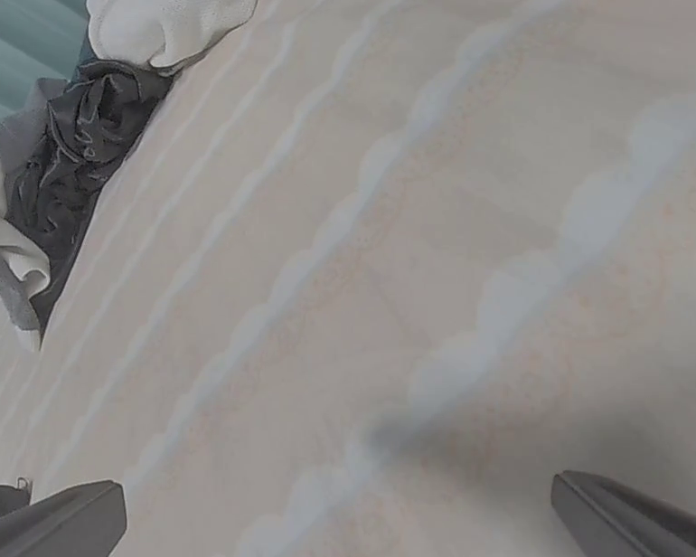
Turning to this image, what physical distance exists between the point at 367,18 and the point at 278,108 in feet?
0.222

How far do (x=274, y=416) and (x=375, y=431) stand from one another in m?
0.045

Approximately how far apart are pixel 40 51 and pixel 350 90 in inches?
63.68

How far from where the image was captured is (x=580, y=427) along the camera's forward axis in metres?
0.097

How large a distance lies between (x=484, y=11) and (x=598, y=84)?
0.068 meters

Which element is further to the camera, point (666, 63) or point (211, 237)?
point (211, 237)

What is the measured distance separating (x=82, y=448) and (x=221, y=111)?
0.243 meters

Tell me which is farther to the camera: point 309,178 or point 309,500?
point 309,178

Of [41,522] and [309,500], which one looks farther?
[309,500]

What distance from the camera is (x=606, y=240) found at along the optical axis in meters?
0.106

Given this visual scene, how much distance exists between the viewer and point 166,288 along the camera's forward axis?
0.259 m

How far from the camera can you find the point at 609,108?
11.6 centimetres

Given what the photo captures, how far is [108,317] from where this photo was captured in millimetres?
311

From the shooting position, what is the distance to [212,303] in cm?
21.8

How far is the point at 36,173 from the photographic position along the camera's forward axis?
1.375 ft

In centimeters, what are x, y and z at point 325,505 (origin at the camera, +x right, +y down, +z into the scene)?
(-0.6, 6.9, 13.5)

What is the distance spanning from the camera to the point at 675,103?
0.337 feet

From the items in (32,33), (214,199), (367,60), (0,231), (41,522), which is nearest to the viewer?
(41,522)

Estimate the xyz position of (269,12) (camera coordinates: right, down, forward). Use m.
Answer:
(-0.058, -0.201, 0.320)

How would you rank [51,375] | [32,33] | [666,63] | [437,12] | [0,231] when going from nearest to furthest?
[666,63] → [437,12] → [51,375] → [0,231] → [32,33]

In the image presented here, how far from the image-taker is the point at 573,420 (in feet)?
0.324

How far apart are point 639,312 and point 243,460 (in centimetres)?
13.8

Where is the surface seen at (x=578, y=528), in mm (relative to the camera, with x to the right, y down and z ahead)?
(47, 51, 84)
